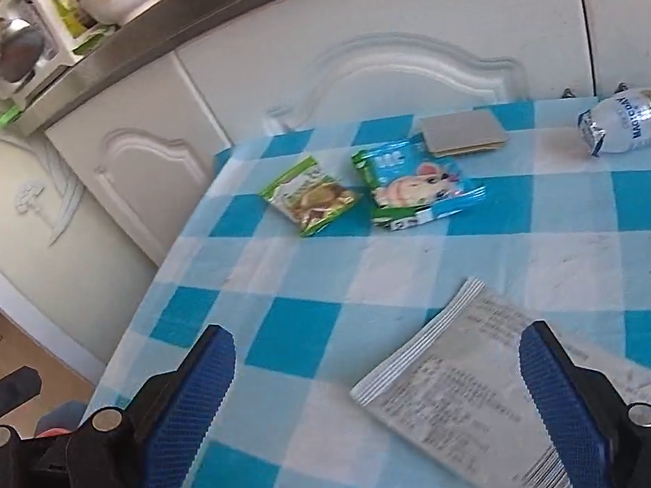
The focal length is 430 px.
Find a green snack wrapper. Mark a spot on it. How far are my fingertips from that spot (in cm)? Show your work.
Where the fingertips would meet: pixel (386, 334), depth ≈ 12.9 cm
Green snack wrapper: pixel (308, 196), depth ≈ 33.0 cm
Ahead = object depth − fingertip depth = 33.0 − 12.9 = 20.1 cm
Right of the fingertips ≈ -5.9 cm
Down from the fingertips ≈ -5.2 cm
Straight-line distance = √(ahead² + right² + down²) = √(20.1² + (-5.9)² + (-5.2)²) = 21.6 cm
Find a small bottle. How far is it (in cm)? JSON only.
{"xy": [636, 118], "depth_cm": 24.9}
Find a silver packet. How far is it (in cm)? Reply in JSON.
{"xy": [468, 396], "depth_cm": 18.7}
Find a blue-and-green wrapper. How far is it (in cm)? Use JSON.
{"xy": [422, 188], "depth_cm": 30.0}
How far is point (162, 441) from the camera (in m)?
0.069
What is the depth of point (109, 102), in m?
0.491
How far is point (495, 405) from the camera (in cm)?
17.7
